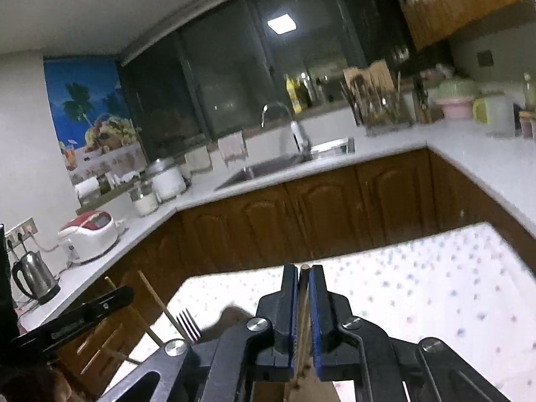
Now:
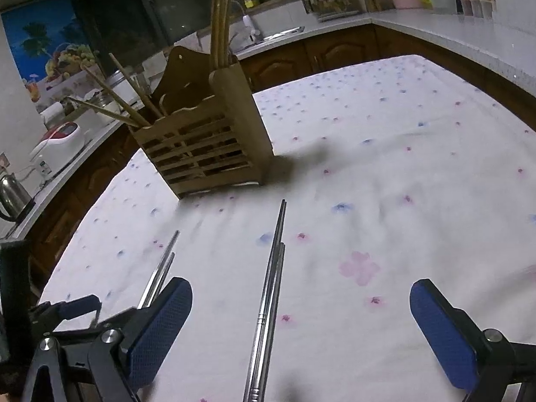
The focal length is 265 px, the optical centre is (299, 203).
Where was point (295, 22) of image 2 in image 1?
[343, 132]
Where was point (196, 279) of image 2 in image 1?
out of view
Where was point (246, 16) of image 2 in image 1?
[294, 123]
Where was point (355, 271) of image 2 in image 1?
out of view
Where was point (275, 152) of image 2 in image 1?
out of view
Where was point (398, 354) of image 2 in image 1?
out of view
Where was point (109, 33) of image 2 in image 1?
[153, 112]
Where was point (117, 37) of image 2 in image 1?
[161, 119]
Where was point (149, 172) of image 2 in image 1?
hidden
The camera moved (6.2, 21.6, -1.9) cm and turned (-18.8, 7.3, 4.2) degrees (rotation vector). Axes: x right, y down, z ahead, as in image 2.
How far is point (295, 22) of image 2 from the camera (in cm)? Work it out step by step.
In image 1: (343, 132)
Lens distortion: too large to triangulate
Depth by eye ≈ 144.0 cm
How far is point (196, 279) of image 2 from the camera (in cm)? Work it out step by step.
In image 1: out of view, so can't triangulate
Depth by eye ≈ 22.3 cm
